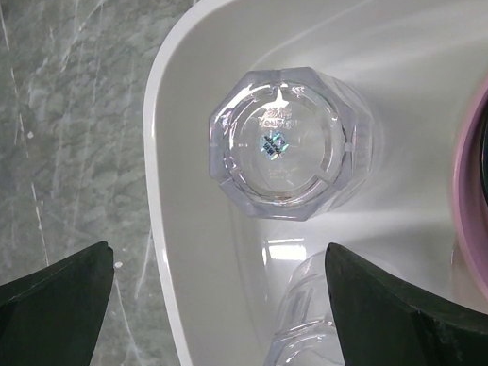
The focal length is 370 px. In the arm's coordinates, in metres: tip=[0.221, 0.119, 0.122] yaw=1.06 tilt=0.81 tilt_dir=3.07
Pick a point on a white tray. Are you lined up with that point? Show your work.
White tray: pixel (414, 43)
Spot straight below the gripper: (292, 208)
Gap right in the image: about 0.067 m
Gap up in the image: about 0.097 m
Image right, in the arm's axes = (cos(yaw), sin(yaw)) = (cos(1.06), sin(1.06)) = (0.489, 0.872)
Image up, in the arm's axes = (-sin(yaw), cos(yaw)) = (-0.872, 0.489)
Move = gap right * image right + gap up * image up = 0.067 * (0.489, 0.872) + 0.097 * (-0.872, 0.489) = (-0.052, 0.106) m
Goal = tip + move = (0.221, 0.119) + (-0.052, 0.106) = (0.169, 0.225) m
Length of the move = sqrt((-0.052)^2 + 0.106^2) = 0.118 m
Lined up (within 0.02 m)? 0.118 >= 0.02, so no
